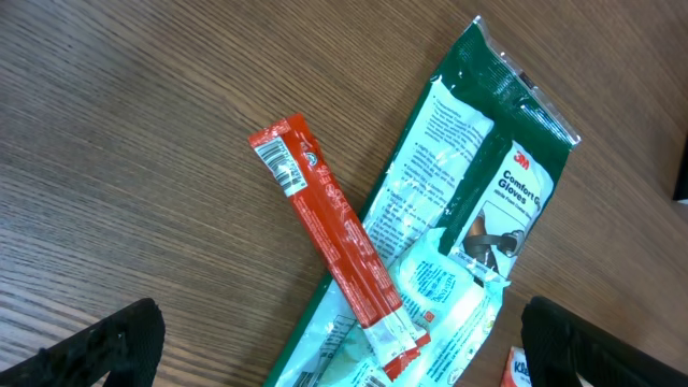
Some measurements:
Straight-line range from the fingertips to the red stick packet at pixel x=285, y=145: twelve centimetres.
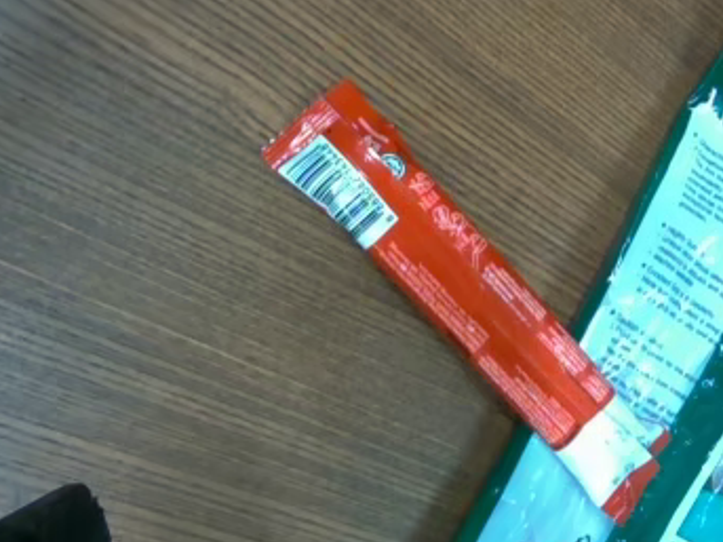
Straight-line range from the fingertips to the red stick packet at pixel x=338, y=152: twelve centimetres.
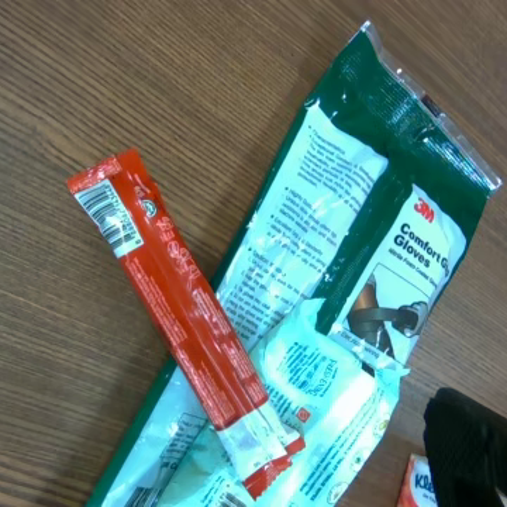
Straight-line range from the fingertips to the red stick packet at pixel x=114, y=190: twelve centimetres.
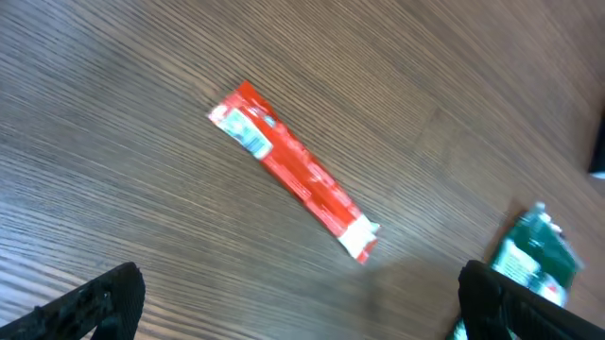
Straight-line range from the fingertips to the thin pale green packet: thirty-four centimetres.
